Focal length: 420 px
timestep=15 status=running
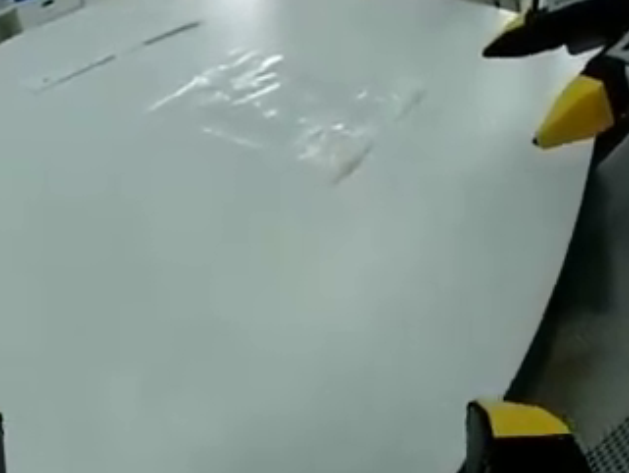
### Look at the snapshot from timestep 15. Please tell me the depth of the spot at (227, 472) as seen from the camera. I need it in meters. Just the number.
0.142

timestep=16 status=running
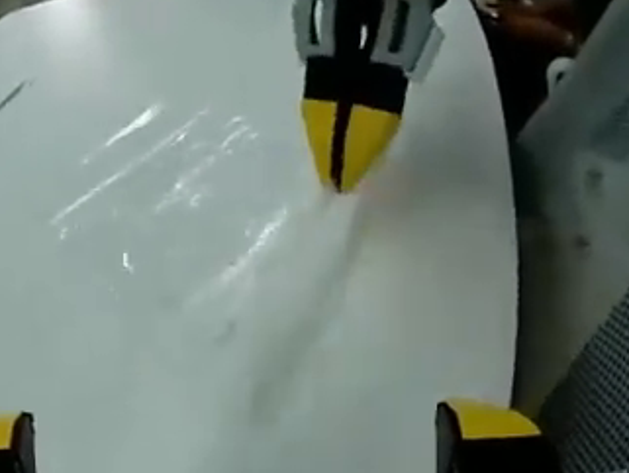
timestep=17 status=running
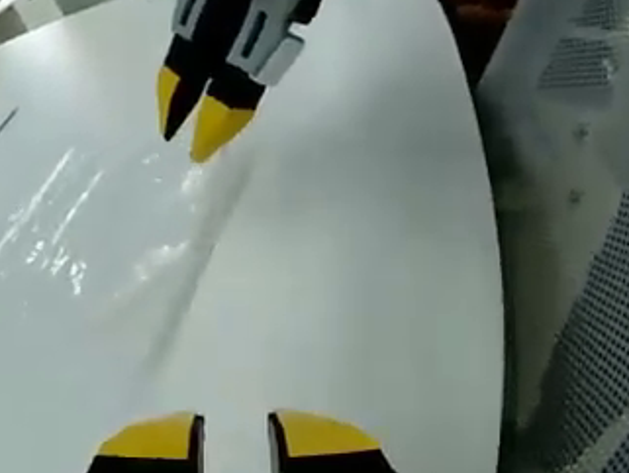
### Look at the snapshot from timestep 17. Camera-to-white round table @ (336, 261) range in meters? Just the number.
0.230

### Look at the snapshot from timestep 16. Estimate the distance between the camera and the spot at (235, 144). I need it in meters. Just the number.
0.303

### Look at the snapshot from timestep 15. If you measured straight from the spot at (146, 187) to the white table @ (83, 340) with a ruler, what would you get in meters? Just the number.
0.127

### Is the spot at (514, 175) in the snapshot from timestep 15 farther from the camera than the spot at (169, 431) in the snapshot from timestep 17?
yes

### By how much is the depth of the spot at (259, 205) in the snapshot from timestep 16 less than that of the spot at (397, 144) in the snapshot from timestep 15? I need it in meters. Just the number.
0.046

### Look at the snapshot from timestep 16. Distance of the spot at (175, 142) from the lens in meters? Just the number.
0.312

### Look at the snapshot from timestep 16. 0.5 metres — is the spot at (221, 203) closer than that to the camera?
yes

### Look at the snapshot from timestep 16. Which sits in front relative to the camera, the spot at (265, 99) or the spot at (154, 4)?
spot at (265, 99)

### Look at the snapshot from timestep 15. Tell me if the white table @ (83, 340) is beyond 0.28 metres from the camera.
no

